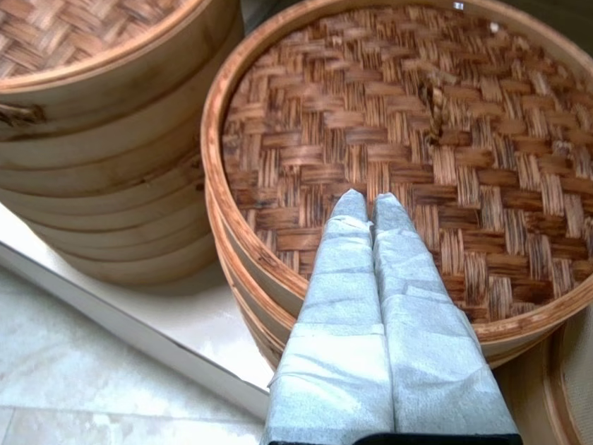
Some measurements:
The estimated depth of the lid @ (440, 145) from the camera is 269 millimeters.
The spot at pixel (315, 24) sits 332 millimeters from the camera.
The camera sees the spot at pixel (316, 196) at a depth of 260 millimeters.
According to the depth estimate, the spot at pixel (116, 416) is 1411 millimeters from the camera.
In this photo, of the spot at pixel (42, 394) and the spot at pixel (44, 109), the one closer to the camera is the spot at pixel (44, 109).
